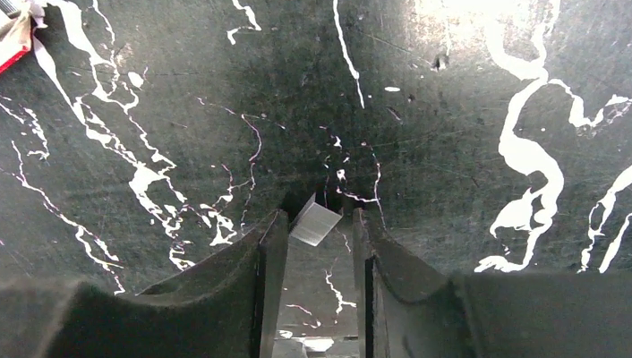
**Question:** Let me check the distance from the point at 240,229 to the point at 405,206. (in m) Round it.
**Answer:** 0.07 meters

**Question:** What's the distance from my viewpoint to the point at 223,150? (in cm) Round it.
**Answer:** 14 centimeters

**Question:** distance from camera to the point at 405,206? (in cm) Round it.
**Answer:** 15 centimeters

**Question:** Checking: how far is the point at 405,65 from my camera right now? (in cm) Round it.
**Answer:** 11 centimeters

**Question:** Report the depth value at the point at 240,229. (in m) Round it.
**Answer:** 0.16 meters

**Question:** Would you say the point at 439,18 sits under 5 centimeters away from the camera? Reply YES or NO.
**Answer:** NO

